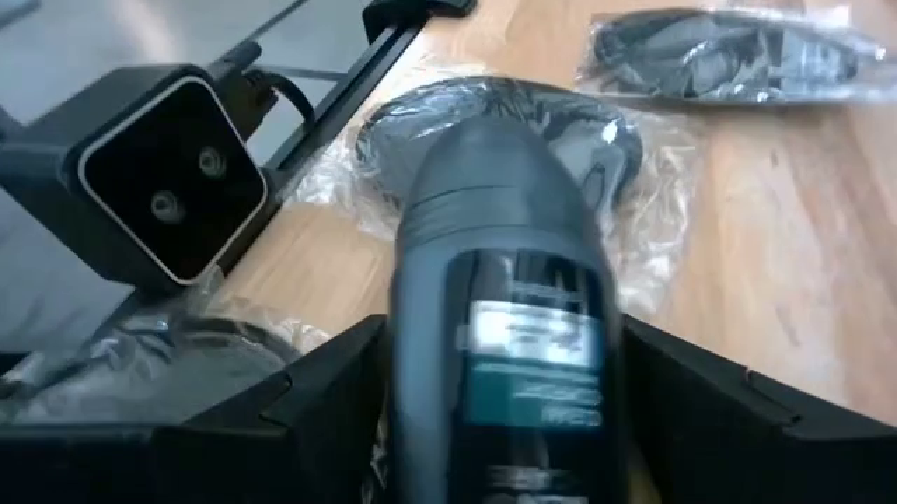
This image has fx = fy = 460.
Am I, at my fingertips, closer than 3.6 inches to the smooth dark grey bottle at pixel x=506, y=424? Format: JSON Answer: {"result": true}
